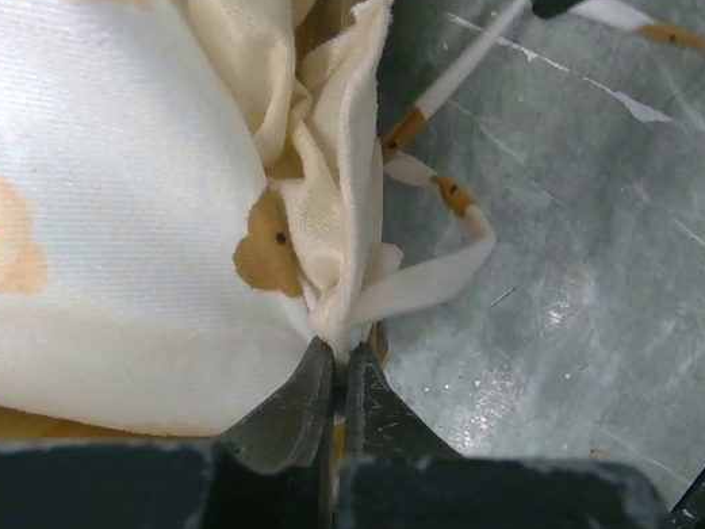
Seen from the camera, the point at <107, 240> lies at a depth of 179 mm.
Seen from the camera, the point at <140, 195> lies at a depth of 175 mm.
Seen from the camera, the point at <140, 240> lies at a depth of 178 mm.
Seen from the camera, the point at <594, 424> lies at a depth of 257 mm.
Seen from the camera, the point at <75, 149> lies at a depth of 173 mm.
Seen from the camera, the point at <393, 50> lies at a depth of 248 mm.
